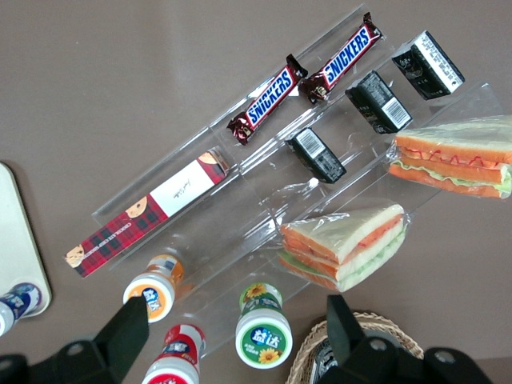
Query: For this image, determine the depth of the green-lidded cup. (Unit: inches)
Result: Somewhere near 11.5 in.
Query: What is the Euclidean distance between the green-lidded cup located at (264,337) and the cream tray located at (14,232) in inches?
Result: roughly 18.2 in
Query: Let's figure out how wide the green-lidded cup is. (Unit: inches)
Result: The green-lidded cup: about 2.1 in.
Query: Guess the length of the green-lidded cup. (Unit: inches)
Result: I make the green-lidded cup about 3.7 in.
